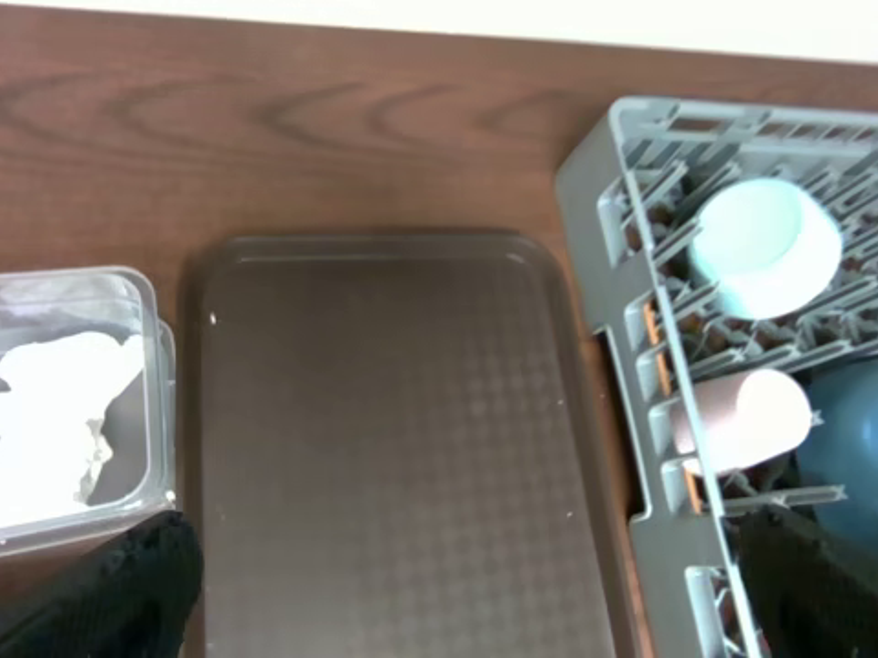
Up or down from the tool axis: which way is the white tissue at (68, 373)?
Down.

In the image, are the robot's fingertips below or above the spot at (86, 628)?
Above.

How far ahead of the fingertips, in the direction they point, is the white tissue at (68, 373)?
About 9.4 in.

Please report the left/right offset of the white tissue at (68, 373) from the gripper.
Left by 9.5 in.

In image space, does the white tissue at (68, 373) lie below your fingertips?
No.

